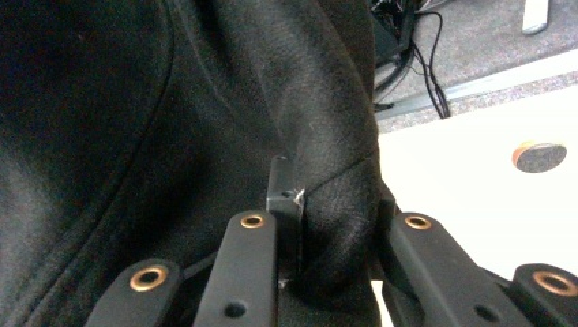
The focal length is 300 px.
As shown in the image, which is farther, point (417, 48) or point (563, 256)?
point (417, 48)

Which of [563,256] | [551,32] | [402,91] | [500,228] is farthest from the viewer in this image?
[402,91]

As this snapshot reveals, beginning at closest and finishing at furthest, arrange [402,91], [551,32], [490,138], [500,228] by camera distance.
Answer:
[500,228], [490,138], [551,32], [402,91]

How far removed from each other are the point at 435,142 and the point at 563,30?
100.6cm

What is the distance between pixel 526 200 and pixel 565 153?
0.06 m

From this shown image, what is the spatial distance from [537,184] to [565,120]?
0.08m

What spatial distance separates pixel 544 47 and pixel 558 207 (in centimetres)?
107.1

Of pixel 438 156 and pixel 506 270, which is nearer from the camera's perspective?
pixel 506 270

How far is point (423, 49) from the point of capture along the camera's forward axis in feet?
5.04

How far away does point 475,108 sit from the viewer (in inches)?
44.67

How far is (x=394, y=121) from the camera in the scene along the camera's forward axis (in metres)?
1.45

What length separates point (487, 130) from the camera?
39.7 centimetres

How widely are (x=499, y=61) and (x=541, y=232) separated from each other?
1.12m

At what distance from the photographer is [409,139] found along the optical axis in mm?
494

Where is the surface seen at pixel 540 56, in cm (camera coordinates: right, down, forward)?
(88.4, -37.5, 103.3)

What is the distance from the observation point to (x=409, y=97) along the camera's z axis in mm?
1448

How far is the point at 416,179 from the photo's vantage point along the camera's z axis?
0.45m

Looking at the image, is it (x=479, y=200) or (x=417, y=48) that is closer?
(x=479, y=200)

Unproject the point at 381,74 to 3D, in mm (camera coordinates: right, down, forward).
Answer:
(538, -518, 1722)

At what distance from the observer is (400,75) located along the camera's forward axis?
5.203 feet

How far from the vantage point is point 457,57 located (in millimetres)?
1327

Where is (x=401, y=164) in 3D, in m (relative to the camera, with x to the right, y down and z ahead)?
(0.184, 0.002, 0.481)

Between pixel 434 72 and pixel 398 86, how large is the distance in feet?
0.65
